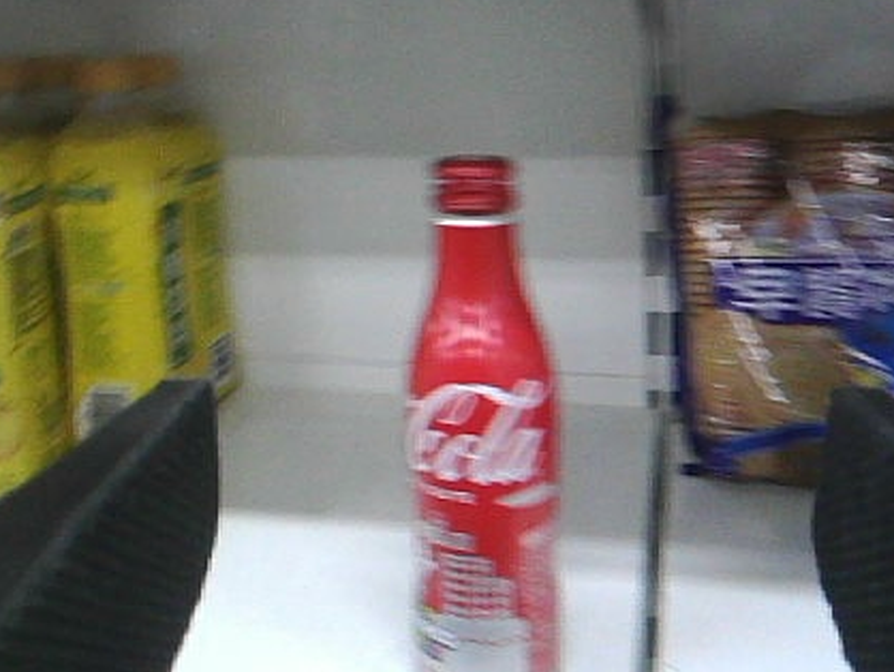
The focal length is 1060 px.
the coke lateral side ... Left.
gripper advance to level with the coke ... 0.199 m.
